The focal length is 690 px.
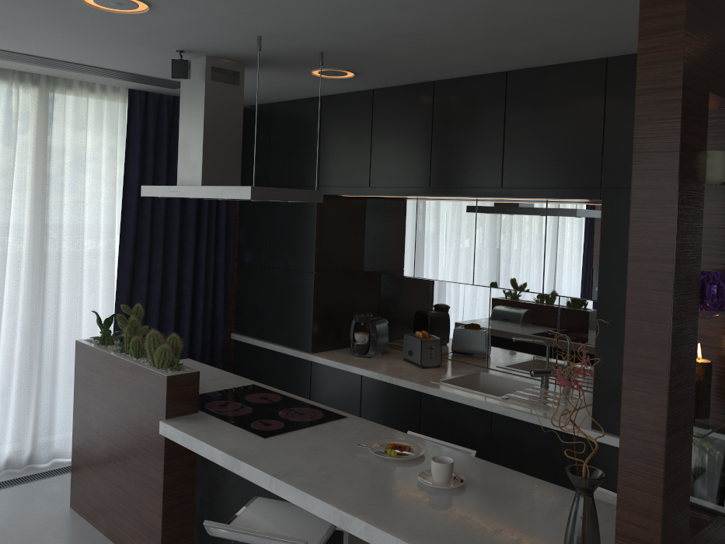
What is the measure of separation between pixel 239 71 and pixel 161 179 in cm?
155

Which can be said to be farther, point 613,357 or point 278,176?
point 278,176

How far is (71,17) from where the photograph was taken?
9.42 ft

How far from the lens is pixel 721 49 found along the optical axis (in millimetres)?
1718

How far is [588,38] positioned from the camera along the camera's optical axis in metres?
2.91

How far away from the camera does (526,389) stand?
4.05 m

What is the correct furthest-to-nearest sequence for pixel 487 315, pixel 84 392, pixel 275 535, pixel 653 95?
1. pixel 487 315
2. pixel 84 392
3. pixel 275 535
4. pixel 653 95

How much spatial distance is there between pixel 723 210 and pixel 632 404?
659mm

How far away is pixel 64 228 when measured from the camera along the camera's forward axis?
4592 millimetres

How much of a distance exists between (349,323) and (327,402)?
623mm

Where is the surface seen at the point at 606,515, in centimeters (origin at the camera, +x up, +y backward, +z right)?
(-83, -243, 83)

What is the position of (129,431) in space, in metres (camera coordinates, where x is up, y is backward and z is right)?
(-0.80, -3.50, -1.17)

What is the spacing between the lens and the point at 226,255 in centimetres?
545

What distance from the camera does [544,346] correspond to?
4302mm

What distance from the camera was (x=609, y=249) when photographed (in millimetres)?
3277

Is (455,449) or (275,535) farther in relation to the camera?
(455,449)

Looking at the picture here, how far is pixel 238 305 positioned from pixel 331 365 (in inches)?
45.3

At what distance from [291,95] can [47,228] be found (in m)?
1.85

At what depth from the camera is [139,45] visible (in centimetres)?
335

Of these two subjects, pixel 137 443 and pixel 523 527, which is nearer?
pixel 523 527

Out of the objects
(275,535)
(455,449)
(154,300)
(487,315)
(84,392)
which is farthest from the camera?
(154,300)

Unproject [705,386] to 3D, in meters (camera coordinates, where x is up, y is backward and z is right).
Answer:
(-0.30, -1.85, 0.91)

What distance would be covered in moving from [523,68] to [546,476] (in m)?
2.10
